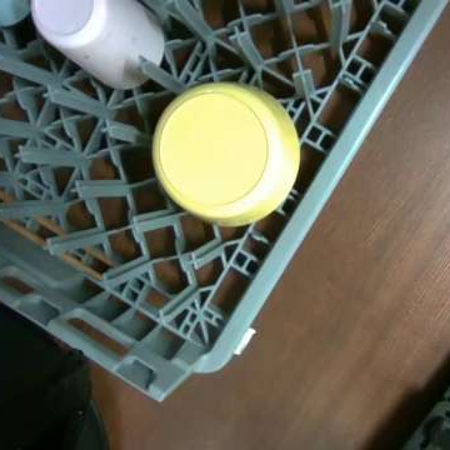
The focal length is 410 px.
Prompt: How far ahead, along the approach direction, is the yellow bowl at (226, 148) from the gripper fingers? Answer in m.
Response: 0.220

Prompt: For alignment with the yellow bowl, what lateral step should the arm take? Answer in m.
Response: left 0.040

